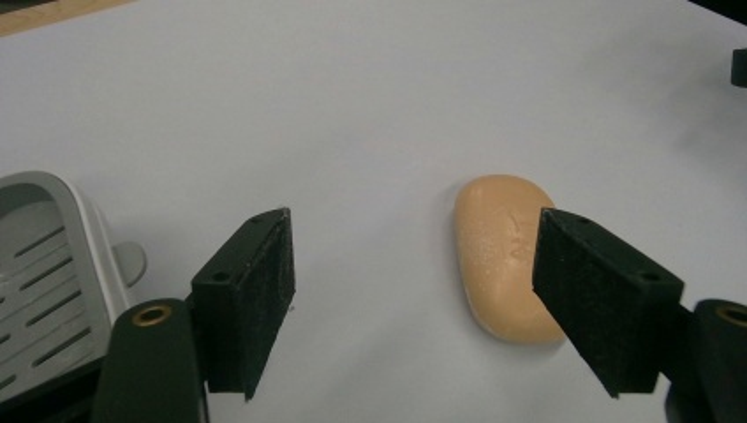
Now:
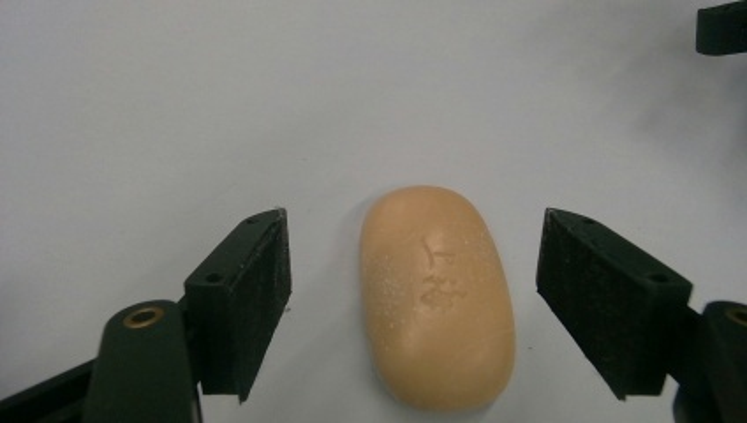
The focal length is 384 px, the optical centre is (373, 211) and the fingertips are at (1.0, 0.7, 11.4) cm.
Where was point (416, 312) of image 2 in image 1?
[507, 263]
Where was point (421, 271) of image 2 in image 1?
[509, 234]
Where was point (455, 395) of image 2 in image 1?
[537, 328]
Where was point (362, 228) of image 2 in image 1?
[455, 203]
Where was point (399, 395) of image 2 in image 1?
[492, 326]
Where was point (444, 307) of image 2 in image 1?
[528, 261]
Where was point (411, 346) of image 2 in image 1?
[504, 287]
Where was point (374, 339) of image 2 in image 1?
[472, 283]
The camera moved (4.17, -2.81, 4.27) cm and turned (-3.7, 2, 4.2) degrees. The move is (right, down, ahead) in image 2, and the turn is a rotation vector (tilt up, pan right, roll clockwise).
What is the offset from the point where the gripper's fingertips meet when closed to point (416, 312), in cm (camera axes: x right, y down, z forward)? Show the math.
In image 1: (507, 263)
Lens distortion: small
With the camera's turn undone = (507, 263) rotated by (3.7, -2, -4.2) degrees = (494, 228)
Disparity in y = 228 - 312 = -84 px
Pixels from centre = 228 - 211 = 17 px
Depth = (focal length * move down - pixels from centre * move ahead) / disparity = (384 * (-2.81) - 17 * 4.27) / (-84) = (-1079.04 - 72.59) / (-84) = -1151.63 / (-84) = 13.7 cm
Right of the camera = (x - centre x) * depth / focal length = (416 - 373) * 13.7 / 384 = 1.5 cm
Down from the camera = (y - centre y) * depth / focal length = (312 - 211) * 13.7 / 384 = 3.6 cm
Offset = (right, down, depth) - fingertips = (1.5, 3.6, 13.7) - (1.0, 0.7, 11.4) = (0.5, 2.9, 2.3) cm
Between the fingers? no
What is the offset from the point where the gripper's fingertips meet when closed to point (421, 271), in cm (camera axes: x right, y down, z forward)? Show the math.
In image 1: (509, 234)
Lens distortion: small
With the camera's turn undone = (509, 234) rotated by (3.7, -2, -4.2) degrees = (494, 200)
Disparity in x = 494 - 421 = 73 px
Pixels from centre = 494 - 373 = 121 px
Depth = (focal length * move right - pixels from centre * move ahead) / disparity = (384 * 4.17 - 121 * 4.27) / 73 = (1601.28 - 516.67) / 73 = 1084.61 / 73 = 14.9 cm
Right of the camera = (x - centre x) * depth / focal length = (421 - 373) * 14.9 / 384 = 1.9 cm
Down from the camera = (y - centre y) * depth / focal length = (271 - 211) * 14.9 / 384 = 2.3 cm
Offset = (right, down, depth) - fingertips = (1.9, 2.3, 14.9) - (1.0, 0.7, 11.4) = (0.9, 1.6, 3.5) cm
Between the fingers? no
